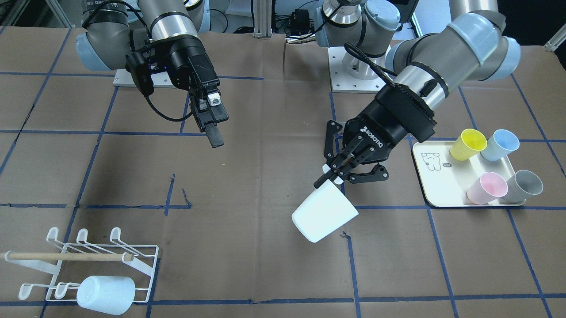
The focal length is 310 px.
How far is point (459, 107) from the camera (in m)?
1.079
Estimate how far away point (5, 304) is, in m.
0.702
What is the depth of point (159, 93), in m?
1.037
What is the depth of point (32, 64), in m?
1.086
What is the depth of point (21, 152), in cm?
90.2
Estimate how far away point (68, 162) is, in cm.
89.8
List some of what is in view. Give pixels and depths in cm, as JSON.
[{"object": "aluminium frame post", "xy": [262, 9], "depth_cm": 109.0}, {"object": "pink cup", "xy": [491, 186], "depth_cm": 87.3}, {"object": "yellow cup", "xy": [470, 142], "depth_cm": 93.7}, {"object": "grey cup", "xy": [523, 184], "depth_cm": 88.0}, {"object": "cream plastic tray", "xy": [445, 181], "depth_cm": 92.0}, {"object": "white wire cup rack", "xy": [77, 263], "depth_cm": 75.2}]
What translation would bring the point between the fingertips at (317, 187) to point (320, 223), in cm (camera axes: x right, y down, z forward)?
0.1, 5.0, -2.9
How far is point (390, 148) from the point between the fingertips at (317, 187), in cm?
12.5
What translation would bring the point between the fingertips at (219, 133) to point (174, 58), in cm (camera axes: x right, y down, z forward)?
-7.2, -12.1, -0.4
